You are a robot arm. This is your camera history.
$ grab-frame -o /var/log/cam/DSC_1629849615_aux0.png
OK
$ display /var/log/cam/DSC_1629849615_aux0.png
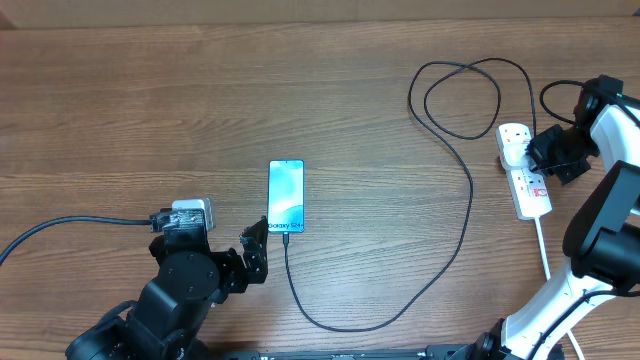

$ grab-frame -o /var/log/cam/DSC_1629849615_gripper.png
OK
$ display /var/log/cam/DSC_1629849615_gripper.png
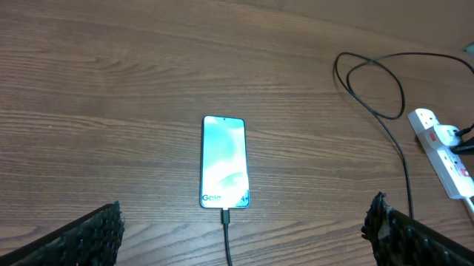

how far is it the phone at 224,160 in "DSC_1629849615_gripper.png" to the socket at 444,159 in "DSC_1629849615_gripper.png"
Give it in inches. Roughly 18.5 in
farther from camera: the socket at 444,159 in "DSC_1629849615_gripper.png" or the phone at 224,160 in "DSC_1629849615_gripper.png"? The socket
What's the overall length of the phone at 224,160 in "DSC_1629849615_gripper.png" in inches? Roughly 6.1 in
